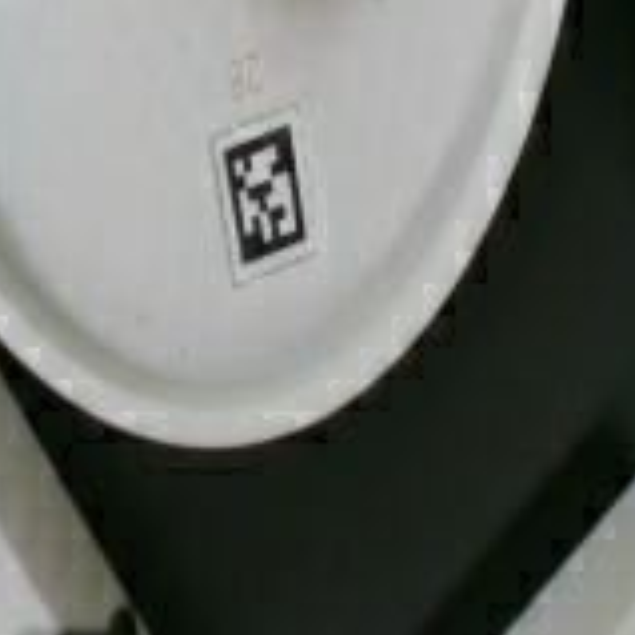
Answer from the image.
> I want to know how far the spot at 9,449 is from the camera. Roughly is fine.
Roughly 20 centimeters.
> Camera-to-spot at 241,533 range? Roughly is fine.
It's roughly 21 centimeters from the lens.
> What's the depth to the spot at 325,293? Roughly is fine.
Roughly 19 centimeters from the viewpoint.
> Which is farther away in this picture, the spot at 137,545 or the spot at 505,61?
Farther: the spot at 137,545
> What distance separates the spot at 561,373 from the camera? Roughly is fine.
20 centimeters from the camera.
> If I drew a straight line from the spot at 241,533 to the spot at 137,545, how long would it be? Roughly is fine.
I get 3 centimeters.
> Say the depth of the spot at 449,281. Roughly is fine.
Looks like 19 centimeters.
